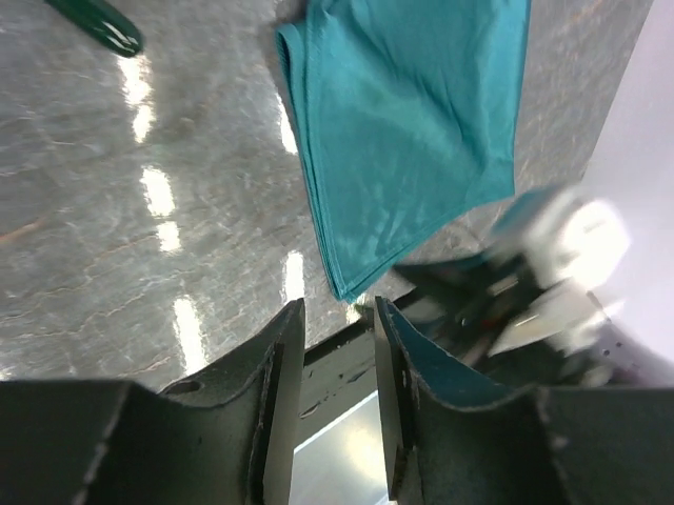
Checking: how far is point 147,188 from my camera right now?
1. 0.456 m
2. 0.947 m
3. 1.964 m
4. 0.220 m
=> 4
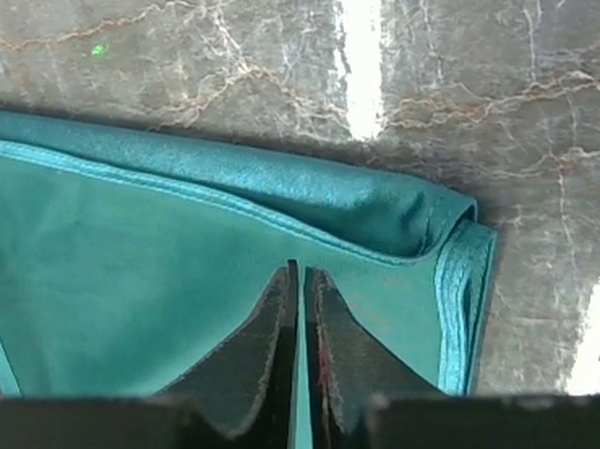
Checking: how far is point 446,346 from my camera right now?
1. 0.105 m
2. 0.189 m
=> 2
